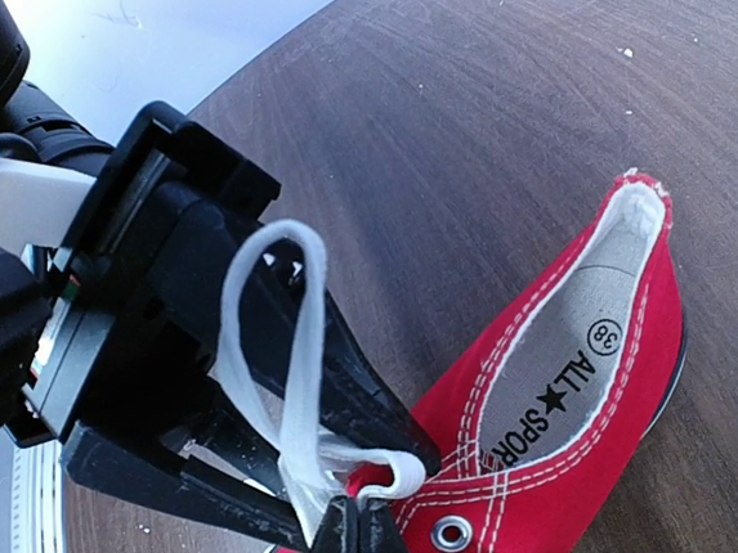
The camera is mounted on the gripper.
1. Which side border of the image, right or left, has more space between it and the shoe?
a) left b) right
a
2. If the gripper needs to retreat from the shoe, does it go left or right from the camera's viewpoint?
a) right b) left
b
